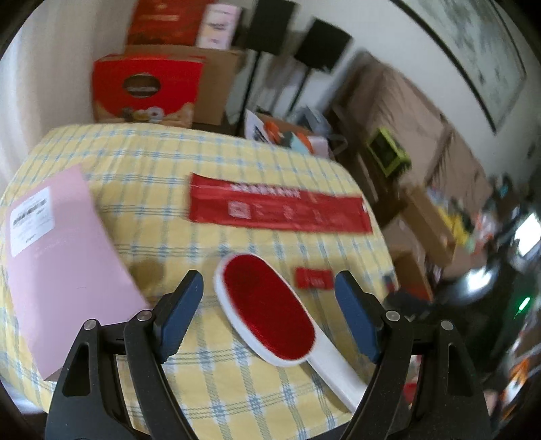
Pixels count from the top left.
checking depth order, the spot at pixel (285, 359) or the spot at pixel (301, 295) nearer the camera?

the spot at pixel (285, 359)

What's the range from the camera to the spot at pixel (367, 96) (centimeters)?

~76.3cm

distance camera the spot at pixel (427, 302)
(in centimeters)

~16.4cm

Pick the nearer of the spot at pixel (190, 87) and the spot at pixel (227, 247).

the spot at pixel (227, 247)

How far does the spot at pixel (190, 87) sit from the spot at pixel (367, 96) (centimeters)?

~76.4cm

